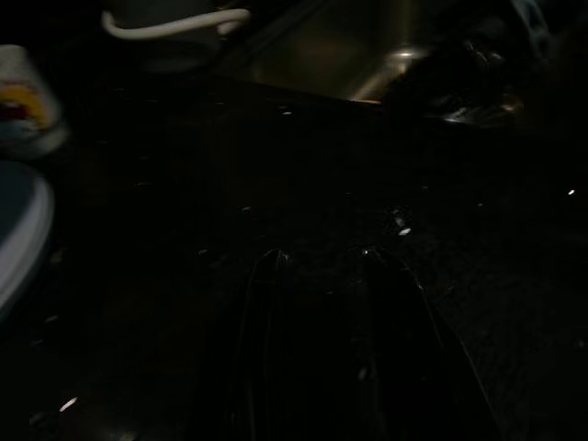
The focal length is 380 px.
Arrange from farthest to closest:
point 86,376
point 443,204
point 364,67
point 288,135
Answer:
1. point 364,67
2. point 288,135
3. point 443,204
4. point 86,376

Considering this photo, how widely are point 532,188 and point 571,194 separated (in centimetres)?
2.0

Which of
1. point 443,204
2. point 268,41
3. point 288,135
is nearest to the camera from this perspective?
point 443,204

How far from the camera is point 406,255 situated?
211 millimetres

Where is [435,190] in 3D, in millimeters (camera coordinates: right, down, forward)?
(89, -17, 240)

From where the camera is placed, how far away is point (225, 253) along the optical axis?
238 millimetres

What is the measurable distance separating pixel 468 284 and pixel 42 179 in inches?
13.06

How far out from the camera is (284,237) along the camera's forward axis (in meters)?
0.24

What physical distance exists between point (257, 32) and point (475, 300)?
18.44 inches

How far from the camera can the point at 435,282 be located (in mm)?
196

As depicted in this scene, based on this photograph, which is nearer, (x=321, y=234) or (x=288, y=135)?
(x=321, y=234)

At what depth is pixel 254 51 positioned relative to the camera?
0.51 m

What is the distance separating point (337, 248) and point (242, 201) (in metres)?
0.08

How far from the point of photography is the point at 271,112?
0.35 metres

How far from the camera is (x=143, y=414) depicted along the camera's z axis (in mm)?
177

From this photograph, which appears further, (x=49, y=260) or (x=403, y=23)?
(x=403, y=23)

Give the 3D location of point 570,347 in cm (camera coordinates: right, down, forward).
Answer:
(12.2, 5.8, 16.5)

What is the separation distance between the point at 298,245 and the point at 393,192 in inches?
2.87

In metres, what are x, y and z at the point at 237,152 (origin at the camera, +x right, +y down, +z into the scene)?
(-0.049, -0.054, 0.313)

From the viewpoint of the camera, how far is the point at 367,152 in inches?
11.04

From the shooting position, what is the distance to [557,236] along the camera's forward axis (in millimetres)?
203

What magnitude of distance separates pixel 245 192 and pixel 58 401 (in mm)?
165

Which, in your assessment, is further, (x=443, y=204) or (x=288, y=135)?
(x=288, y=135)
